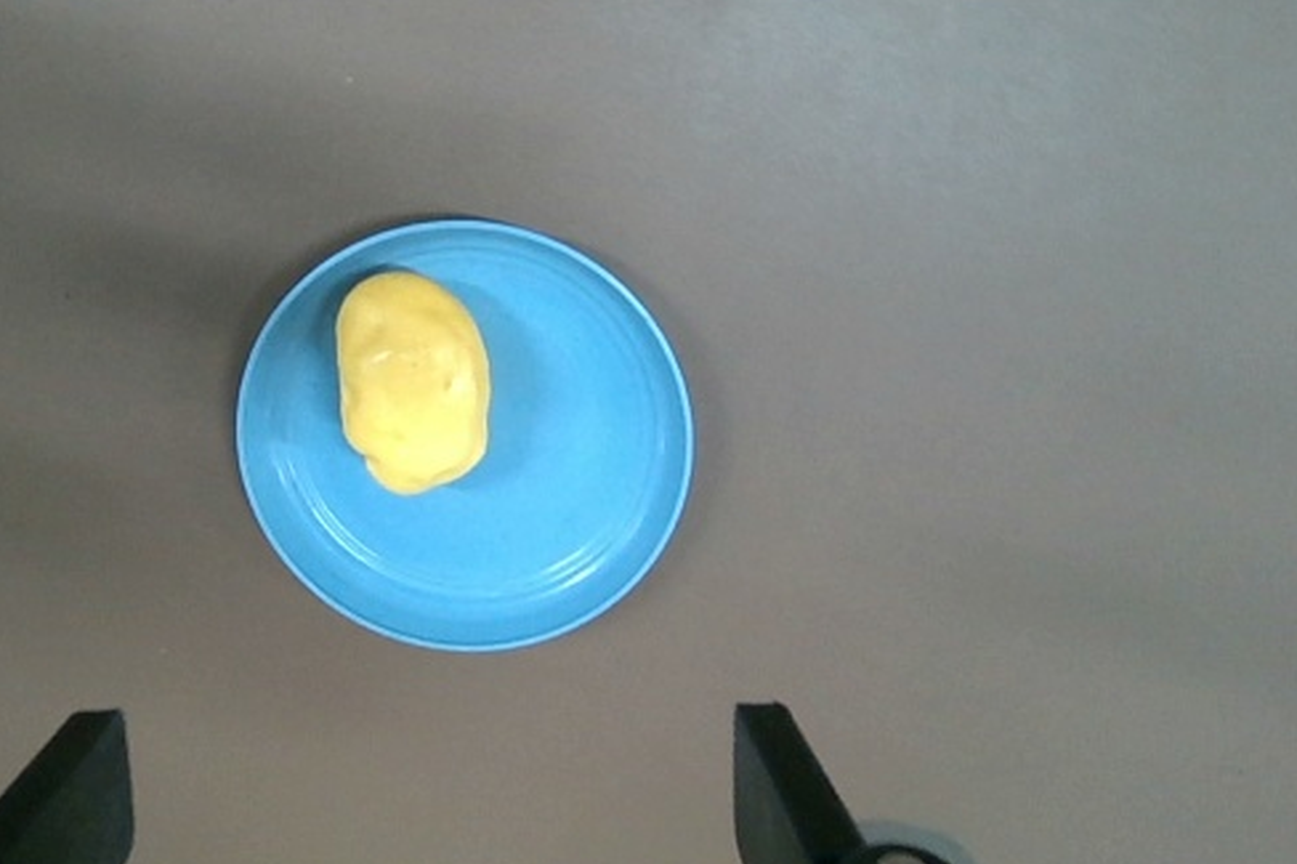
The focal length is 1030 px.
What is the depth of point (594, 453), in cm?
45.9
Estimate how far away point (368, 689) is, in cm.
50.7
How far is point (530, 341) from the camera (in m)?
0.45
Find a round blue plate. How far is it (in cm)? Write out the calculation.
Location: (503, 559)
Edge pixels: (307, 277), (623, 592)
Apparent size = √((623 − 307)² + (592 − 277)²) = 446 px
True size ≈ 19.5 cm
Depth = focal length × true size / apparent size = 1030 × 19.5 / 446 = 45.0 cm
